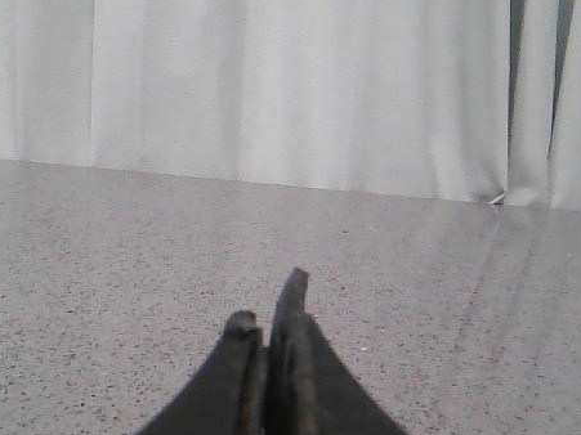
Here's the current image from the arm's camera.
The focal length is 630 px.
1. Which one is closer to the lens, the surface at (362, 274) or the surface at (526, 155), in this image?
The surface at (362, 274), it seems.
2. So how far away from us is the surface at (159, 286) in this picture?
Its depth is about 17.7 inches.
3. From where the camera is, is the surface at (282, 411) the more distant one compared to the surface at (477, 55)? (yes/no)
No
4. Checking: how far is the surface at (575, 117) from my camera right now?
31.1 inches or so.
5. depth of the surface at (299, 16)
The surface at (299, 16) sits about 29.4 inches away.
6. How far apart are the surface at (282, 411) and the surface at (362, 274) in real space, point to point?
They're about 16.6 inches apart.
